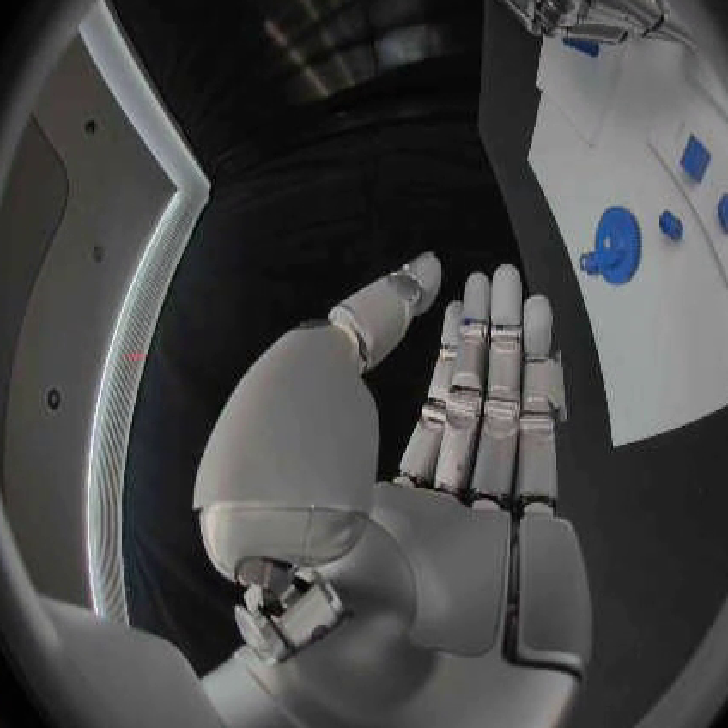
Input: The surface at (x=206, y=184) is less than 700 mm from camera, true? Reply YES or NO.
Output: NO
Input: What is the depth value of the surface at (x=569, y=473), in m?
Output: Estimated at 0.236 m.
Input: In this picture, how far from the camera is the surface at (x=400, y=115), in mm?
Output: Depth: 847 mm.
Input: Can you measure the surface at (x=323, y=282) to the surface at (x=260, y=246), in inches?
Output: It's about 15.8 in.
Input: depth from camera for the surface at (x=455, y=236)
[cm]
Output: Close to 65.9 cm.
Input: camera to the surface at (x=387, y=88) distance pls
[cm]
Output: The camera is 77.0 cm from the surface at (x=387, y=88).
